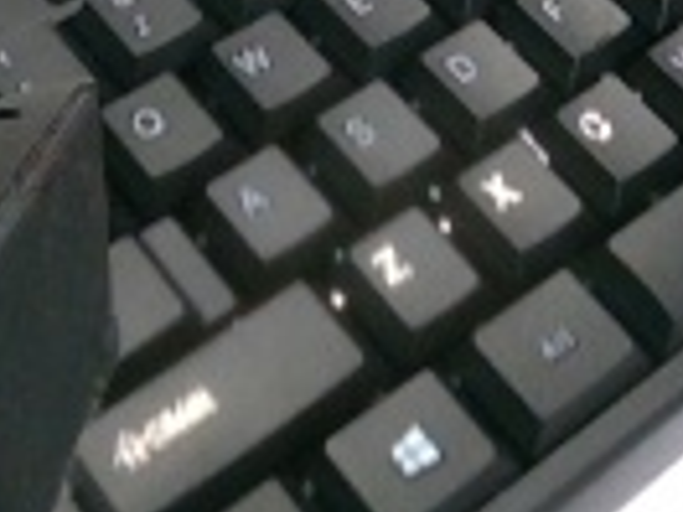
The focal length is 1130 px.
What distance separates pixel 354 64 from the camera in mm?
166

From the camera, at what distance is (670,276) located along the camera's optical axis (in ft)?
0.49

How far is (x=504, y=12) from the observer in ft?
0.56

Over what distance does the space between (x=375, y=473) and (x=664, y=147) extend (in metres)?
0.06

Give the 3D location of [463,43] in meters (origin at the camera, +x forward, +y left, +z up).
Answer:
(0.165, -0.018, 0.031)

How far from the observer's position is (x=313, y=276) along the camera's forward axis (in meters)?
0.15

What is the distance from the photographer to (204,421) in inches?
5.38

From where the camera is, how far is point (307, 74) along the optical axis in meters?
0.16

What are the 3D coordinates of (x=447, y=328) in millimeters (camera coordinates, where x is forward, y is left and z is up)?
(147, -14, -10)

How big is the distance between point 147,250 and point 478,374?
4.6 centimetres

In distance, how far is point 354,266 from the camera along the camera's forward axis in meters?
0.15

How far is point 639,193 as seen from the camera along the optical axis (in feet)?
0.52

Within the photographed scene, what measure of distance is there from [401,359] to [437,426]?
0.45 inches

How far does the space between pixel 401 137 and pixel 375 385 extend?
3.6 cm

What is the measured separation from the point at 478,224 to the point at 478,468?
0.04m

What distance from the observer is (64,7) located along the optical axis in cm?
17.0

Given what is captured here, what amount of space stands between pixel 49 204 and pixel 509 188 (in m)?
0.08

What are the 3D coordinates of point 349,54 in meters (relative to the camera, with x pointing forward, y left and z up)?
(0.167, -0.001, 0.030)
